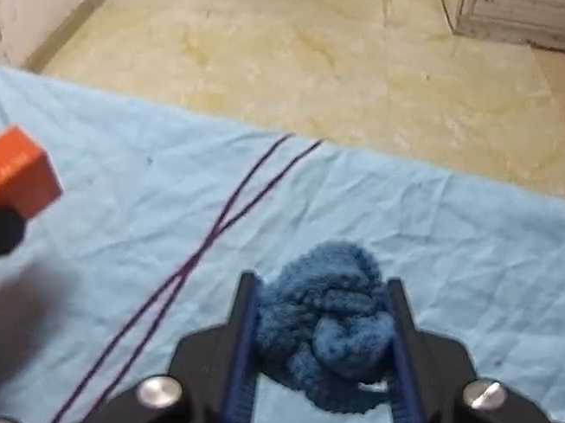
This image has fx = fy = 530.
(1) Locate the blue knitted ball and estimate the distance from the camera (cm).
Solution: [328, 332], 9.3 cm
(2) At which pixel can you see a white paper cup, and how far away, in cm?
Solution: not visible
